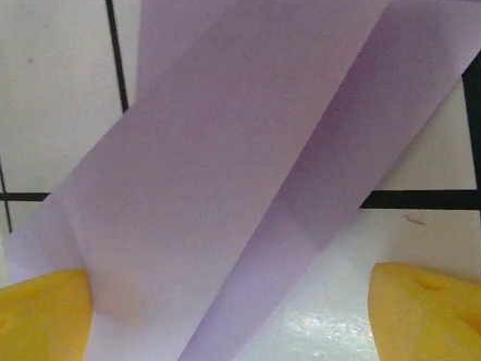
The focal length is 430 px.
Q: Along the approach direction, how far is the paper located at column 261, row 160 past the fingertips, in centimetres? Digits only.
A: 2.0
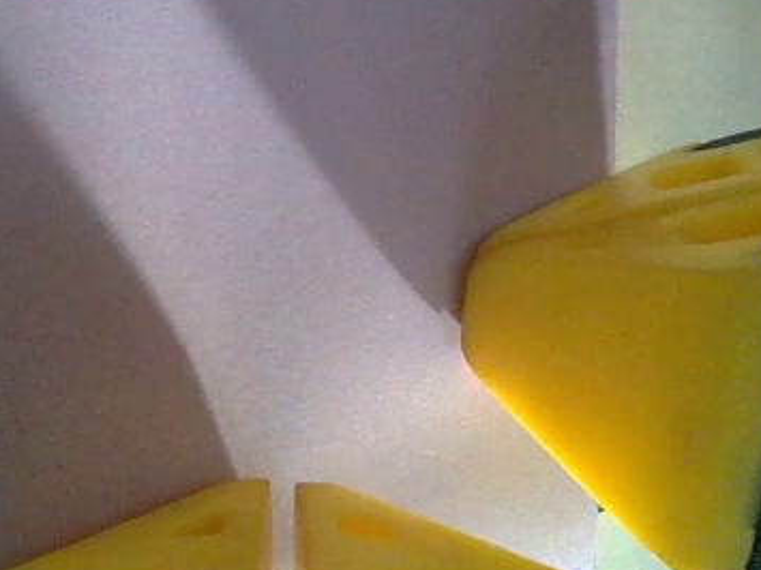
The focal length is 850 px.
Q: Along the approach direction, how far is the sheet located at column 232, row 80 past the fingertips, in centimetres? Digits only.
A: 1.4
